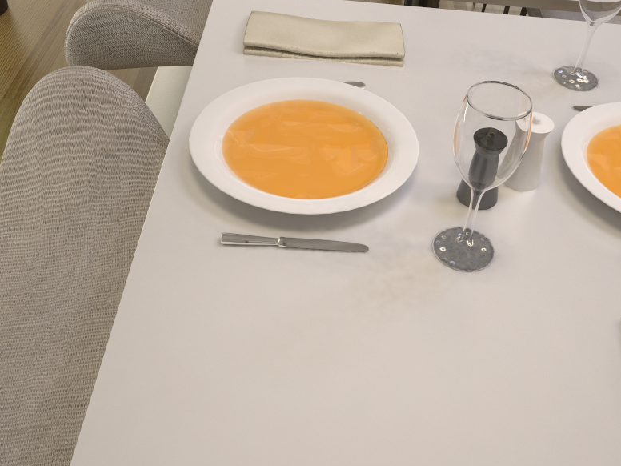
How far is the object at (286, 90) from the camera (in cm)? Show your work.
Edge pixels: (188, 146), (418, 146)
True size ≈ 33.0 cm
Apparent size = 418 - 188 = 230 px
Focal length ≈ 710 px
Depth = focal length × true size / apparent size = 710 × 33.0 / 230 = 101.9 cm
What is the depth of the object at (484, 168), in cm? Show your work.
Edge pixels: (507, 83), (450, 268)
True size ≈ 23.2 cm
Apparent size = √((507 - 450)² + (268 - 83)²) = 194 px
Depth = focal length × true size / apparent size = 710 × 23.2 / 194 = 84.9 cm
